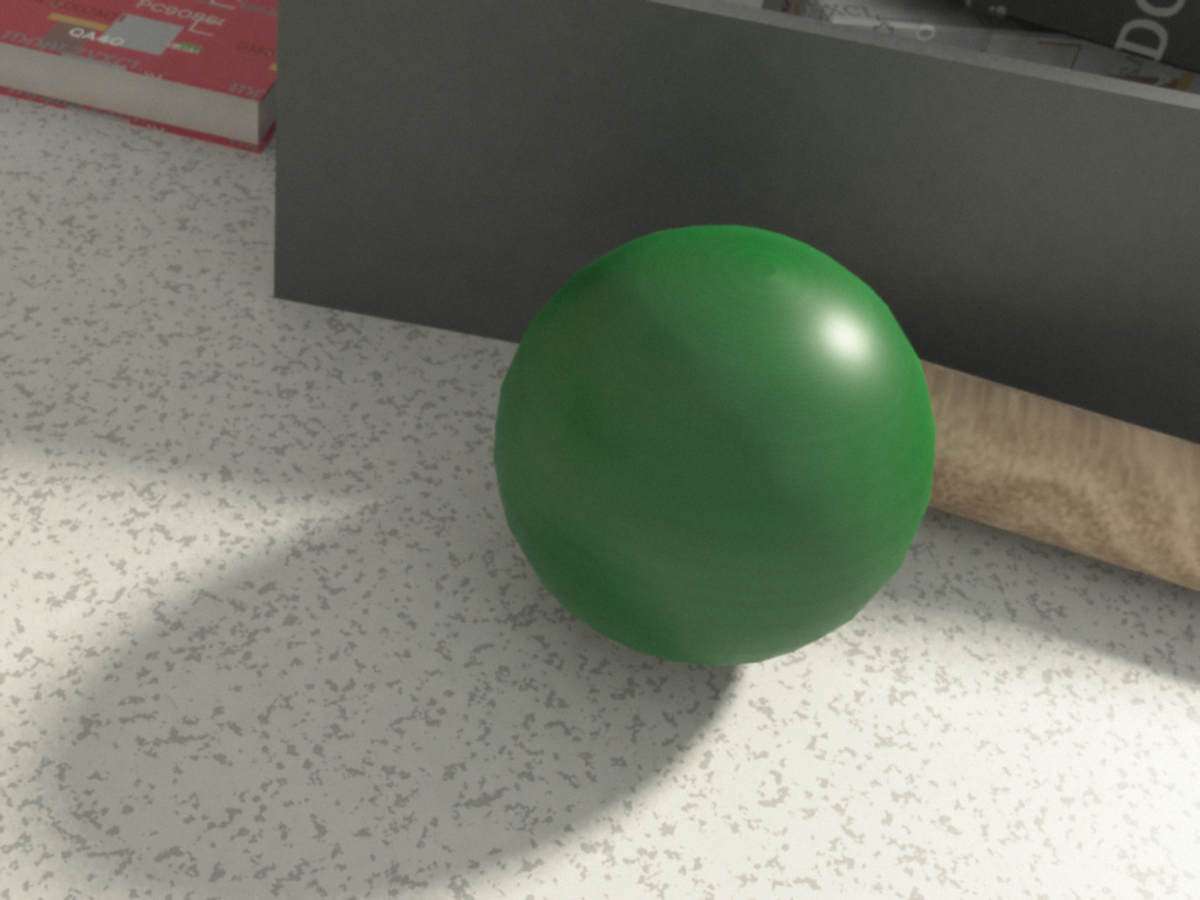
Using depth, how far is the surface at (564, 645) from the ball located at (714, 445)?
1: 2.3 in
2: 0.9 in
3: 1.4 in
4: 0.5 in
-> 1
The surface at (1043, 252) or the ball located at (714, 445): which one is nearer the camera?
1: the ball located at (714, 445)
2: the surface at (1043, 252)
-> 1
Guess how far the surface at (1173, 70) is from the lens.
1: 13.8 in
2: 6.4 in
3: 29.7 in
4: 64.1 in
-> 1
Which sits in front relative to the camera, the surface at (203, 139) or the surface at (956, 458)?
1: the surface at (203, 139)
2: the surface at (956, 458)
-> 2
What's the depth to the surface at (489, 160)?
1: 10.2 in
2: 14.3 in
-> 1
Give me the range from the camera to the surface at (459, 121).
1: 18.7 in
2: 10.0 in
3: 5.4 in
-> 2
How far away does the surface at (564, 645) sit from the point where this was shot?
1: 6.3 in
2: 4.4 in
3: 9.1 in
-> 3
